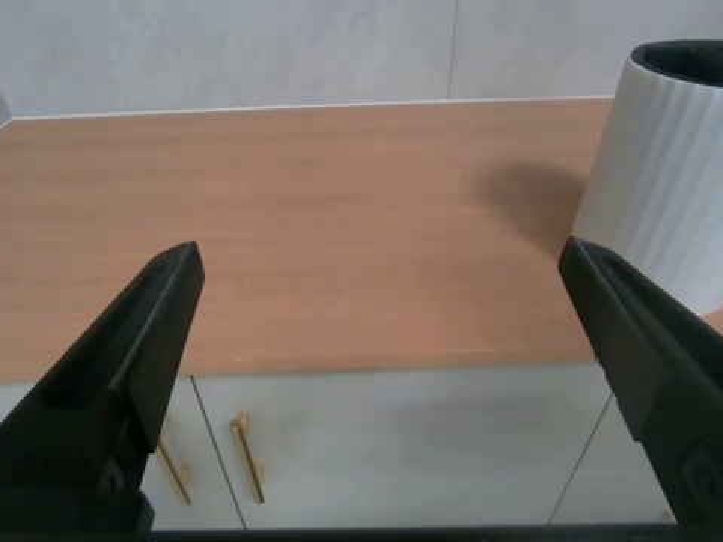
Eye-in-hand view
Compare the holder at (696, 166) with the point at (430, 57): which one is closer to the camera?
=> holder at (696, 166)
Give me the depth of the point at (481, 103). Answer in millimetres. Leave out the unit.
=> 906
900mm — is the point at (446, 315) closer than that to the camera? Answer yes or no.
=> Yes
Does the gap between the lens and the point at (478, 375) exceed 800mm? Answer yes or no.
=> No
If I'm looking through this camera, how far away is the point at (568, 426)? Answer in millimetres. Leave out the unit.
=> 518
